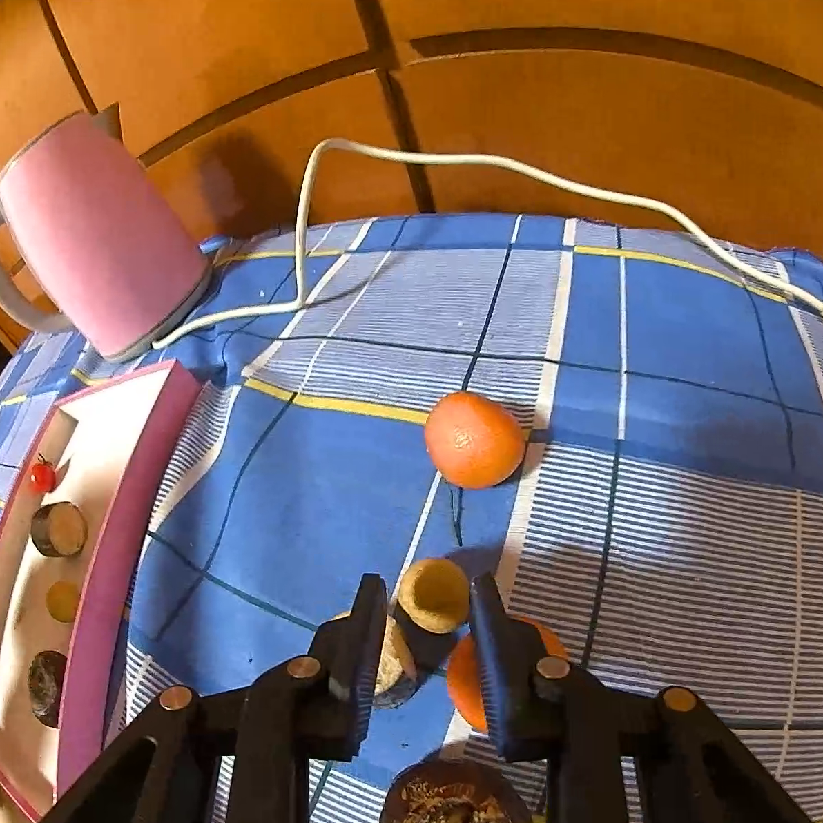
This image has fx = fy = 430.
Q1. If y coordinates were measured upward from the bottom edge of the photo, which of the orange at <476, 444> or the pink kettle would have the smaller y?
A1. The orange.

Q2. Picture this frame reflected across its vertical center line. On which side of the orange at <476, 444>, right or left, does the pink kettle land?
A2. Right.

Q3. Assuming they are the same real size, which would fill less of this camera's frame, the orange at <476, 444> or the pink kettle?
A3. The pink kettle.

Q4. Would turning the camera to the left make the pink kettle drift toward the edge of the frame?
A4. No.

